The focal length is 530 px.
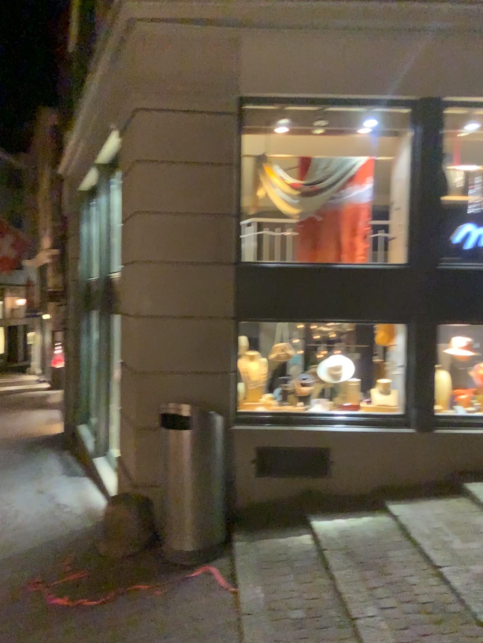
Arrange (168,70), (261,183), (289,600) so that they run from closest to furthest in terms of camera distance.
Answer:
(289,600) < (168,70) < (261,183)

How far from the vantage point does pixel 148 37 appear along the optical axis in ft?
14.5

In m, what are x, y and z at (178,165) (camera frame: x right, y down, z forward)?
(-0.52, -1.24, 4.45)

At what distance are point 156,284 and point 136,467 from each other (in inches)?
63.5

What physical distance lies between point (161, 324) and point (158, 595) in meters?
2.03

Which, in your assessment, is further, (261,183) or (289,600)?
(261,183)

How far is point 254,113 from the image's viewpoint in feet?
15.1

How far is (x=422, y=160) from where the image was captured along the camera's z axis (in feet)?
15.1

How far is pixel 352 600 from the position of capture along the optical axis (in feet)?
10.1

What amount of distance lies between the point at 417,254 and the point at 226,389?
2.03 metres

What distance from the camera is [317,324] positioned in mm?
4719

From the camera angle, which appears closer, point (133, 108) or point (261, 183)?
point (133, 108)

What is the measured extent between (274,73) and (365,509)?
12.2 feet

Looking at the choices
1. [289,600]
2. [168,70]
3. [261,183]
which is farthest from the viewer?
[261,183]

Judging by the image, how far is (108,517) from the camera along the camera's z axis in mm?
4371

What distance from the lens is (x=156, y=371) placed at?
4508 mm

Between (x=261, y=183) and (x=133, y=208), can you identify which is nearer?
(x=133, y=208)

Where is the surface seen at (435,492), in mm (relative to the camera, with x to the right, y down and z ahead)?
(1635, 1495, 4488)

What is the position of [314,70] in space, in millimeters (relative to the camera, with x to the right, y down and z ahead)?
(625, -2065, 4516)

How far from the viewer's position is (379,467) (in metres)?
4.61

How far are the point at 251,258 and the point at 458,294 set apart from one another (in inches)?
71.3

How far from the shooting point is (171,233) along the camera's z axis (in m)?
4.48

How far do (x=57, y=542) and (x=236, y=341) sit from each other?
7.48ft
